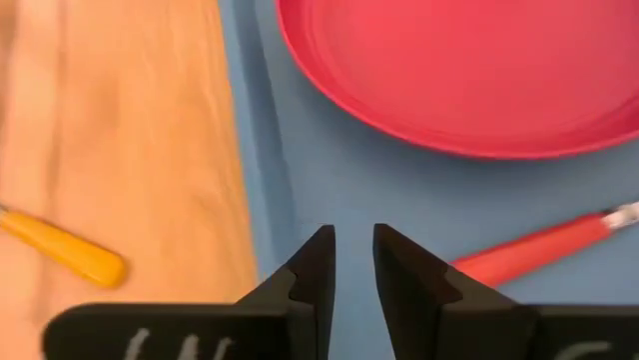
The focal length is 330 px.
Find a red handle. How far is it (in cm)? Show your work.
Pixel: (506, 261)
Opposite edges: (528, 236), (539, 267)
Size in pixels = sqrt((539 - 528)^2 + (267 - 236)^2) = 33 px
True size: about 1.5 cm
Depth = focal length * true size / size in pixels = 330 * 1.5 / 33 = 15.0 cm
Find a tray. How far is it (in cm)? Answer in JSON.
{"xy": [333, 174], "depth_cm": 18.9}
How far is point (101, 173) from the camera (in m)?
0.218
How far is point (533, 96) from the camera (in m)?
0.179
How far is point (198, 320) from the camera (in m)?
0.036
